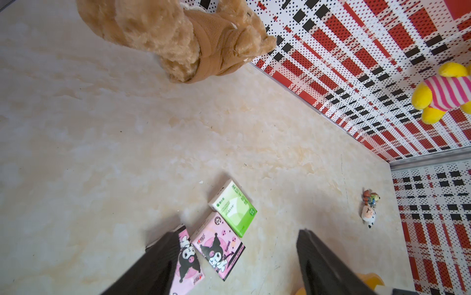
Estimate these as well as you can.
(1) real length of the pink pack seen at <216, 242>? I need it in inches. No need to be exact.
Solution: 3
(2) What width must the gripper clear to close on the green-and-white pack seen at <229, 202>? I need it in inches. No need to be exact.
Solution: 2
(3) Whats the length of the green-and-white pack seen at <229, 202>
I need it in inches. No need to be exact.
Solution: 3
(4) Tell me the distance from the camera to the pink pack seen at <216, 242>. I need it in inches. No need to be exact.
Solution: 10
